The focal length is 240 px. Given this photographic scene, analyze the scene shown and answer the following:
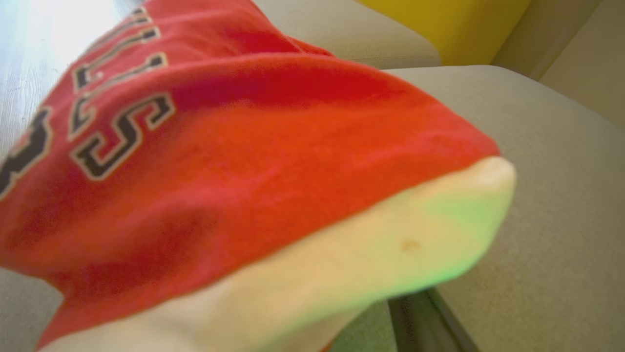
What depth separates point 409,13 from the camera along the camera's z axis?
77.1 cm

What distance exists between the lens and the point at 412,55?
646mm

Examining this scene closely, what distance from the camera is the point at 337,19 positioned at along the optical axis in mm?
644
